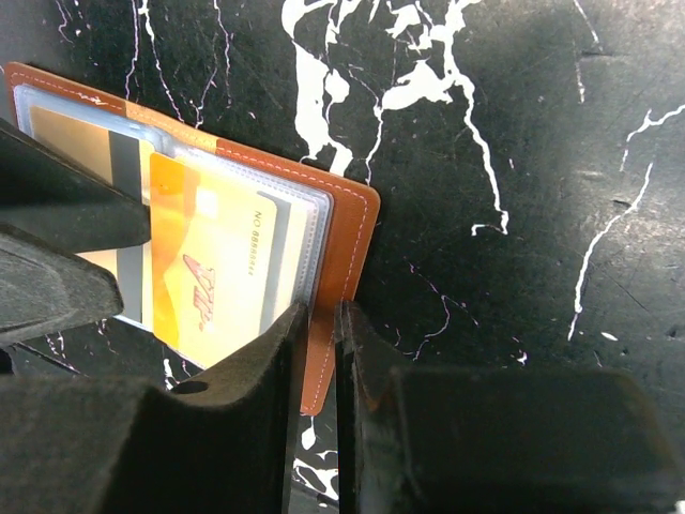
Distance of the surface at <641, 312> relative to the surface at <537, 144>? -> ~5.5 cm.
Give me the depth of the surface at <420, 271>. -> ~13.6 cm.
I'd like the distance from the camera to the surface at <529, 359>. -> ~13.4 cm.
